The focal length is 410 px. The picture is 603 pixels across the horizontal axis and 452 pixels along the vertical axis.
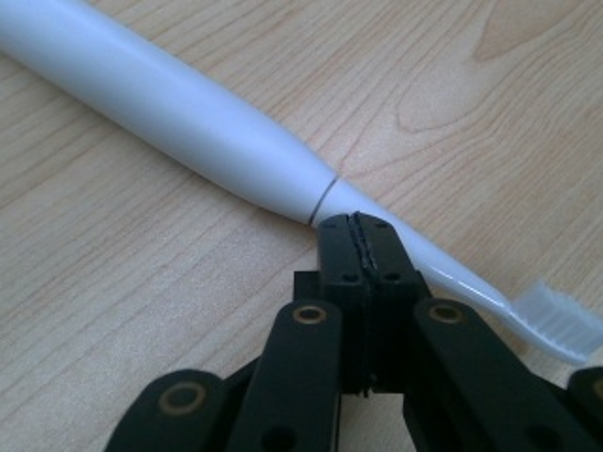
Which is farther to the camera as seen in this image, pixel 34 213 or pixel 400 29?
pixel 400 29

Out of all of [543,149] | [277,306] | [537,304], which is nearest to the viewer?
[537,304]

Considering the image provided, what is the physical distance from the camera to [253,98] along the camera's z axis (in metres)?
0.135

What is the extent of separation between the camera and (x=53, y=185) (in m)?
0.121

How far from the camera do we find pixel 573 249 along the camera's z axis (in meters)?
0.130

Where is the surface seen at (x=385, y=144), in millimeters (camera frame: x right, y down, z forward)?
(28, -27, 134)

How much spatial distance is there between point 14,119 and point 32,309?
5.9cm

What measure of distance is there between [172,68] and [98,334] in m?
0.075

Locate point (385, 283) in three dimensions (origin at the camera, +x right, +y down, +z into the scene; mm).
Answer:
(16, 11, 76)

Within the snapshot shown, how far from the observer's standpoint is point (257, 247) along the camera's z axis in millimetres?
121

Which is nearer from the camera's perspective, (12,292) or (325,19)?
(12,292)

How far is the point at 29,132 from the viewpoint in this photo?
0.125 meters

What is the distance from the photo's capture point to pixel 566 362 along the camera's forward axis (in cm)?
9.6

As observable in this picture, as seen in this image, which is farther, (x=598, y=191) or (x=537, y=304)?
(x=598, y=191)

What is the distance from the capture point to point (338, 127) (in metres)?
0.134

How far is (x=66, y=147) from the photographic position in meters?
0.125

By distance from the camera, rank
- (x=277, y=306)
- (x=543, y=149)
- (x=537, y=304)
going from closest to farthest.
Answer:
(x=537, y=304)
(x=277, y=306)
(x=543, y=149)

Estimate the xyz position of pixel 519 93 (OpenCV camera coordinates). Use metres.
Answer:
(0.078, -0.048, 0.144)

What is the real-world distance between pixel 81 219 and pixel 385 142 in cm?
9.6

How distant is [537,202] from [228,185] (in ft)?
0.329

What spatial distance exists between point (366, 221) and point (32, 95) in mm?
112

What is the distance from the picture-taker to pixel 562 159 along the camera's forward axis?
0.139m

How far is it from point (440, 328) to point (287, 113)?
9.0cm
